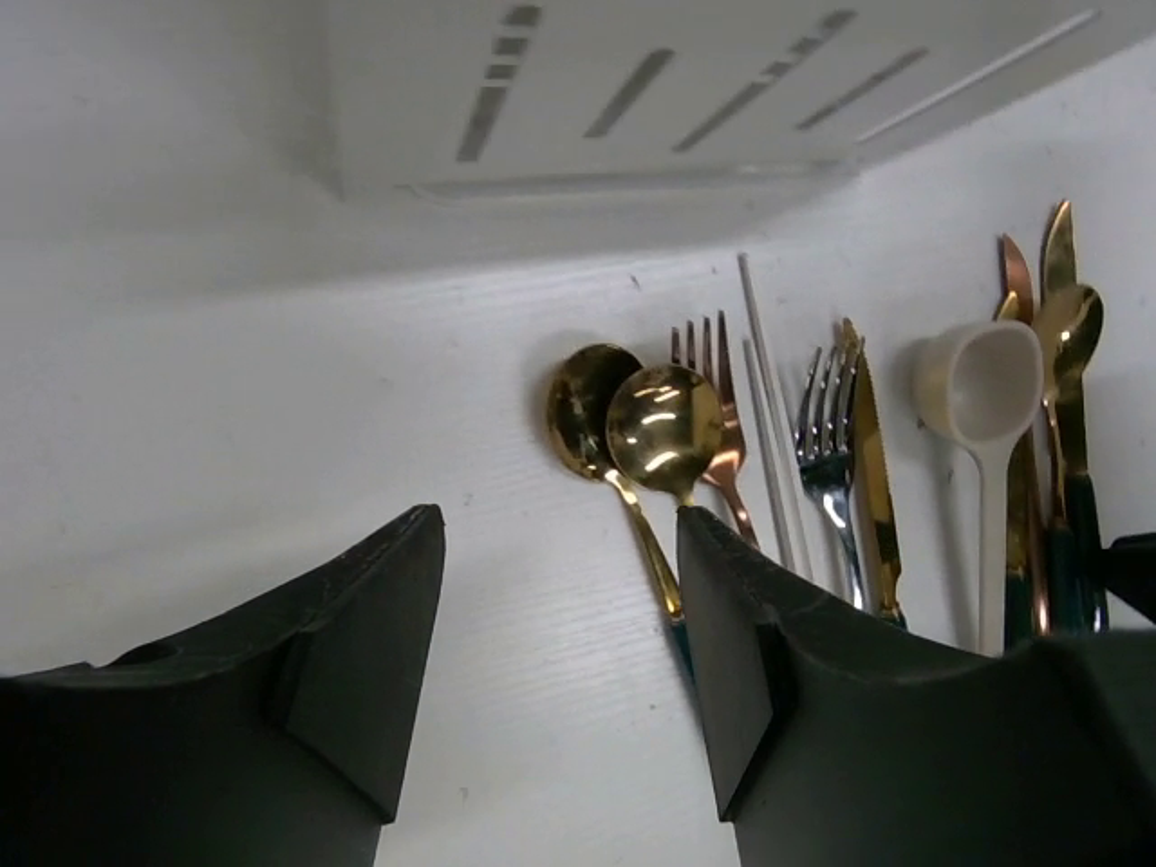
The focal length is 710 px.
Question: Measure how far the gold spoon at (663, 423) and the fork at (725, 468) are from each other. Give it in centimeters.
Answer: Just about 4.7cm.

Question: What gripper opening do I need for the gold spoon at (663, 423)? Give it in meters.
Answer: I'd say 0.038m.

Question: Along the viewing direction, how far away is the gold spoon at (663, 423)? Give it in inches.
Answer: It's roughly 8.5in from the lens.

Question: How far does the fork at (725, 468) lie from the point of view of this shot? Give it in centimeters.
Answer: Roughly 25.3cm from the viewpoint.

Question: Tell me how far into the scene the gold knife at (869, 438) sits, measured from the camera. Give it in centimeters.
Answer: Maybe 27.1cm.

